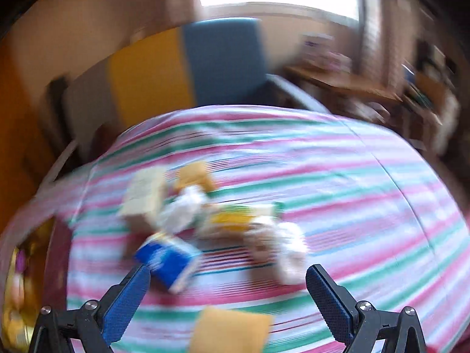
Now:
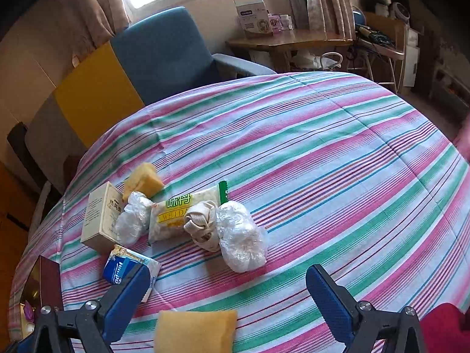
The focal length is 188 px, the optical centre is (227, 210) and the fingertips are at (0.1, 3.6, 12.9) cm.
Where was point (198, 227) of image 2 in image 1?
[258, 238]
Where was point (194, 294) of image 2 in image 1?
[234, 295]
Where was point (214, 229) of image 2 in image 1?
[271, 242]
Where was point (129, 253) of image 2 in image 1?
[173, 242]
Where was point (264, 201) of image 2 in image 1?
[309, 228]
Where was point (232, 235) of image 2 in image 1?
[284, 252]
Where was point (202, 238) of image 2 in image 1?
[255, 247]
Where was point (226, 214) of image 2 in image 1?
[283, 232]
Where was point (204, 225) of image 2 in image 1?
[264, 237]
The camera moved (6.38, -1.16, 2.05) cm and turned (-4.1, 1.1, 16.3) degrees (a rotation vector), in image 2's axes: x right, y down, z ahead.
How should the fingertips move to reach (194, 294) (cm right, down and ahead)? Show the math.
Match in image 1: (234, 295)
Lens distortion: too large to triangulate
Depth ≈ 18.5 cm
Right of the camera ≈ -3.5 cm
Down from the camera ≈ 9.0 cm
From the fingertips = (right, down, depth) - fingertips = (-3.5, 9.0, 18.5) - (0.1, 3.6, 12.9) = (-3.6, 5.4, 5.6) cm
Would the fingertips close on that exact spot? no
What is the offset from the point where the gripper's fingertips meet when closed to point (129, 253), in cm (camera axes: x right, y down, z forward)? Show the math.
Match in image 1: (173, 242)
Lens distortion: too large to triangulate
Depth ≈ 20.9 cm
Right of the camera ≈ -12.4 cm
Down from the camera ≈ 5.4 cm
From the fingertips = (right, down, depth) - fingertips = (-12.4, 5.4, 20.9) - (0.1, 3.6, 12.9) = (-12.5, 1.8, 8.0) cm
Would the fingertips close on that exact spot? no
